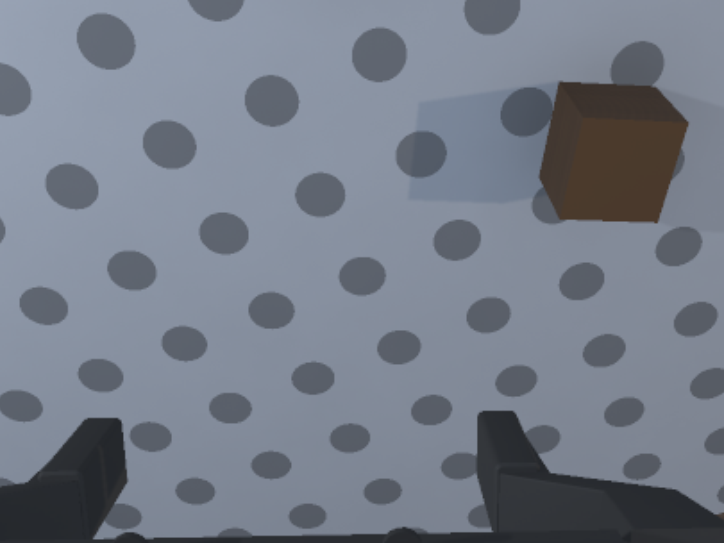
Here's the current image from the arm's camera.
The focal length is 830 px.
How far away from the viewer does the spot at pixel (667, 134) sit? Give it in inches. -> 12.5 inches.
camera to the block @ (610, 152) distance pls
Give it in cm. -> 32.0 centimeters.
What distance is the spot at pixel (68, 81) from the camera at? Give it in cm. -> 33.3 centimeters.
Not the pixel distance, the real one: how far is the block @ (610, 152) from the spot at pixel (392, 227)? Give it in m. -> 0.103 meters.
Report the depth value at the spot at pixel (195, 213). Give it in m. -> 0.368 meters.
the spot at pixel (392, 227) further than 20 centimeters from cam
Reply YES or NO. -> YES.
